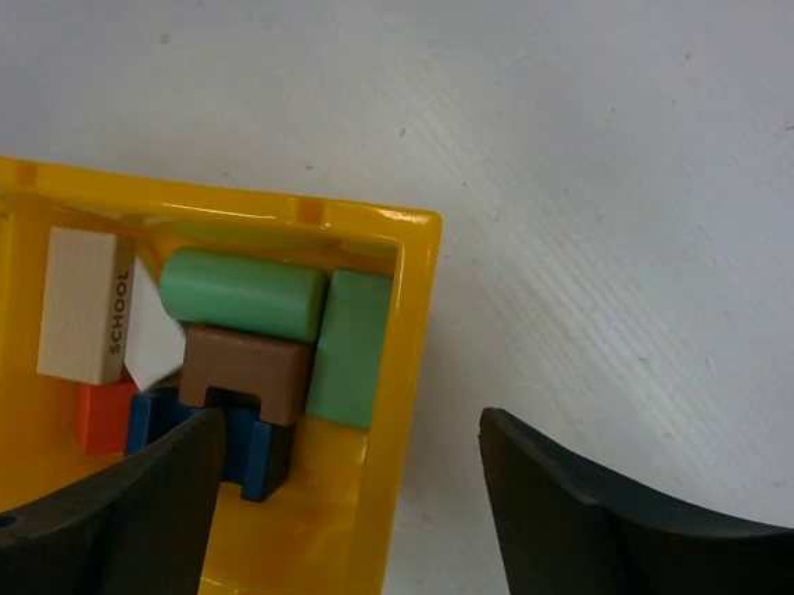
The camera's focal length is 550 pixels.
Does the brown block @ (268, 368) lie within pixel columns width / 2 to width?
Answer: No
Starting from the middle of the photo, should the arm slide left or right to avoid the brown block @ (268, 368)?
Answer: Right
